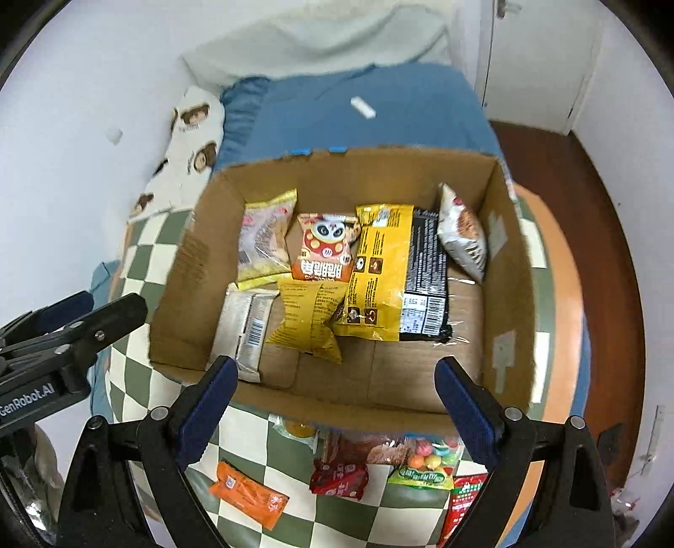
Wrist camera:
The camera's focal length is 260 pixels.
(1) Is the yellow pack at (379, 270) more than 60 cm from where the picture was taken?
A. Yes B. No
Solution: B
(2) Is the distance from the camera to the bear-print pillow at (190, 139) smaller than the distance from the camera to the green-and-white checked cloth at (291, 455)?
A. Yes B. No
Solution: B
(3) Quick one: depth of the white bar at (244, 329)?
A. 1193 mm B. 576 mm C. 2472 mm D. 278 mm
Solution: D
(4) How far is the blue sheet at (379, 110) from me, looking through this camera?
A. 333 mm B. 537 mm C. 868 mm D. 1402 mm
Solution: C
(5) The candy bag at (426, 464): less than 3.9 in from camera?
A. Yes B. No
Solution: B
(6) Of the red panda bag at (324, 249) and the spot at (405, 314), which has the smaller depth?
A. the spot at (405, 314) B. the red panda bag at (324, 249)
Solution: A
